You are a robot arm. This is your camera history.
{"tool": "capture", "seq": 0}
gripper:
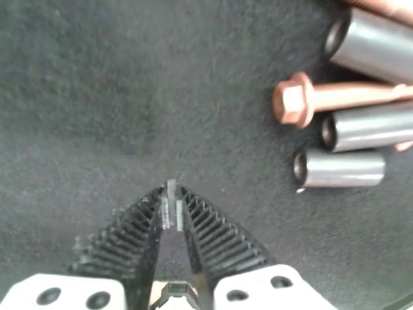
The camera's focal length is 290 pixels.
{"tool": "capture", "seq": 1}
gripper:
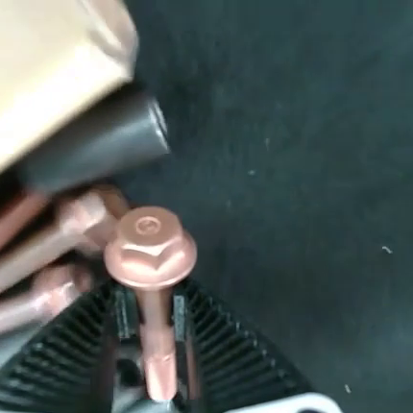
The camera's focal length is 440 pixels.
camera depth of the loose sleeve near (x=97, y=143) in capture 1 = 0.12 m
